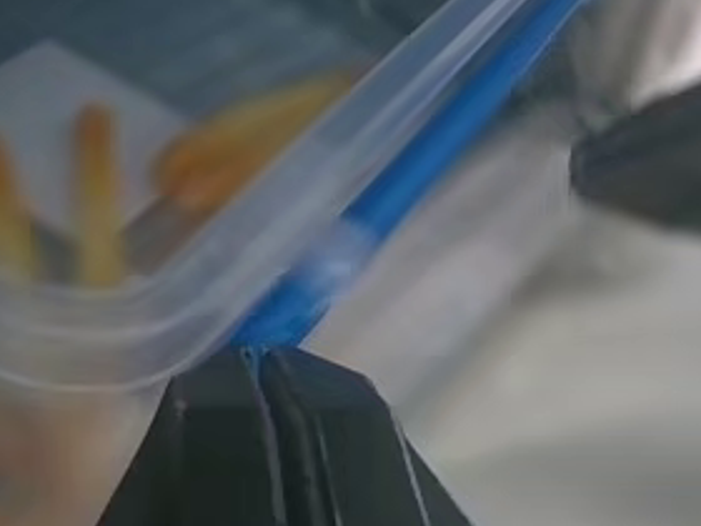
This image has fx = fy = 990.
**Question:** Tell me if the point at [639, 454] is beyond 40 centimeters from the camera. (Y/N)
**Answer:** N

**Question:** Along the viewing direction, how far away is the point at [224, 422]? Round it.
**Answer:** 7 centimeters, roughly.

**Question:** Guess how far the point at [371, 524] is from the lens. Round it.
**Answer:** It's about 7 centimeters away.

**Question:** What's the depth to the point at [627, 429]? Round it.
**Answer:** The camera is 23 centimeters from the point at [627, 429].

**Question:** Checking: how far is the point at [587, 444] from my camera right now? Round it.
**Answer:** 22 centimeters, roughly.

